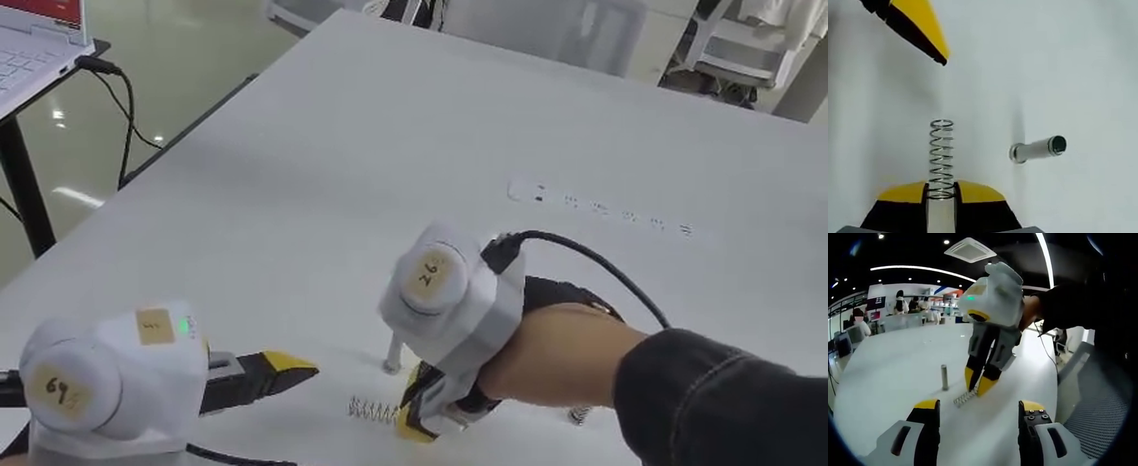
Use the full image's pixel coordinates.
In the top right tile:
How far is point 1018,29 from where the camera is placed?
0.638ft

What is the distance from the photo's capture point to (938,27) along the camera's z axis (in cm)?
10.0

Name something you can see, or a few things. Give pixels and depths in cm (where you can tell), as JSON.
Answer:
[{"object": "desk", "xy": [1076, 44], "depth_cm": 21.2}, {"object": "pin", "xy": [1037, 148], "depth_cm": 11.9}, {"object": "spring", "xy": [942, 150]}]

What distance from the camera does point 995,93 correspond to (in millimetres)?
169

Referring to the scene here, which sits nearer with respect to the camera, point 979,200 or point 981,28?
point 979,200

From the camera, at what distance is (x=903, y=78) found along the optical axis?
0.154m

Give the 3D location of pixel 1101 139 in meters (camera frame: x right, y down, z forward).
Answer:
(0.130, 0.027, 0.186)

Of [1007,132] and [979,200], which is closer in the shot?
[979,200]

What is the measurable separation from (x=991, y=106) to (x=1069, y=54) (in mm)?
117

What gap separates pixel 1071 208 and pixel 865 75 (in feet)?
0.729

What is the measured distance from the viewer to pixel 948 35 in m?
0.174

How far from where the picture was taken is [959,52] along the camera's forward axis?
0.172m

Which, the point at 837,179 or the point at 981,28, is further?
the point at 981,28

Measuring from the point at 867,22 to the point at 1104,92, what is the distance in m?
0.273

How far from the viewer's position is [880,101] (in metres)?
0.145

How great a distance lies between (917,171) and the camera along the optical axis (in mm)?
139

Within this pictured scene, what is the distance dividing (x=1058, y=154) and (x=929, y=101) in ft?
0.343

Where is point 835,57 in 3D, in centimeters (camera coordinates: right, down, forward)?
(-13.6, -5.5, 14.2)
